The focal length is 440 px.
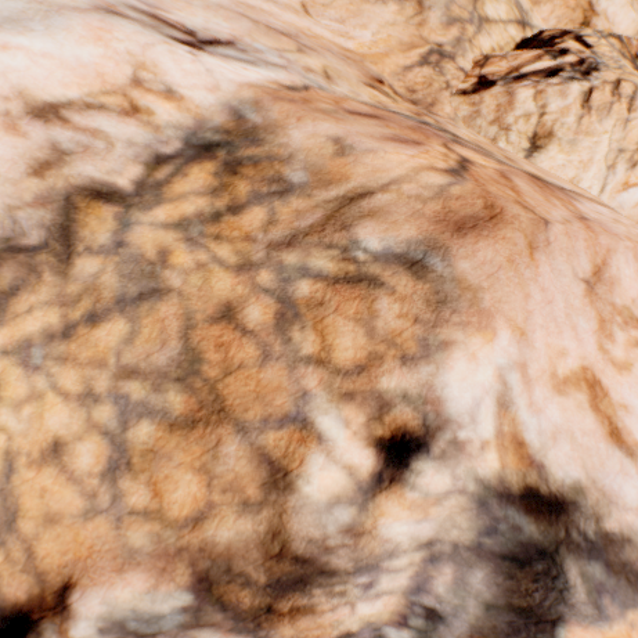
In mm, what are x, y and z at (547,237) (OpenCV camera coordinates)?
(1398, -501, 2541)

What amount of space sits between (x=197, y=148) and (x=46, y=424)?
1965 mm

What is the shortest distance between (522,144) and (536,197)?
2.99 meters

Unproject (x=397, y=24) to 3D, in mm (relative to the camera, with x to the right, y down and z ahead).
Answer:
(1275, -4692, 6748)

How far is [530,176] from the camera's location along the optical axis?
389cm

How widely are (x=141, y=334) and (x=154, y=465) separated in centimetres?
70

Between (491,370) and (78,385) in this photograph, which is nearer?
(491,370)

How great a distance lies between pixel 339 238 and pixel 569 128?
4614mm

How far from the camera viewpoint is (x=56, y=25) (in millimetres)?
3206

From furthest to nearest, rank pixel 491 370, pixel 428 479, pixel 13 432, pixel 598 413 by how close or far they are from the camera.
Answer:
pixel 13 432
pixel 598 413
pixel 491 370
pixel 428 479

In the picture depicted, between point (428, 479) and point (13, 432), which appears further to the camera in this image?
point (13, 432)

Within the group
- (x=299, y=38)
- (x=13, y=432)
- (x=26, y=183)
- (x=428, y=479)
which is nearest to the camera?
(x=428, y=479)

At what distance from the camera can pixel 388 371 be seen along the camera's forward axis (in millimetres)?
2184

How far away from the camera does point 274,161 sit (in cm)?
300

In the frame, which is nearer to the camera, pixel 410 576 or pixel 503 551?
pixel 503 551

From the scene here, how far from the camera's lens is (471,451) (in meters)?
1.99

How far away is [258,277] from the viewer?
2530 millimetres

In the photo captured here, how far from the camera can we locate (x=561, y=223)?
8.76 feet

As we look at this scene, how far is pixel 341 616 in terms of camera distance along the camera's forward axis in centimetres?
233

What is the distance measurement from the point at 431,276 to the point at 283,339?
0.86m

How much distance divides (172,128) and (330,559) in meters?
2.97

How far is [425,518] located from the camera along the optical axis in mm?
2044

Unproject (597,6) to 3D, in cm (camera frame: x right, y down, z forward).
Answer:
(581, -653, 838)
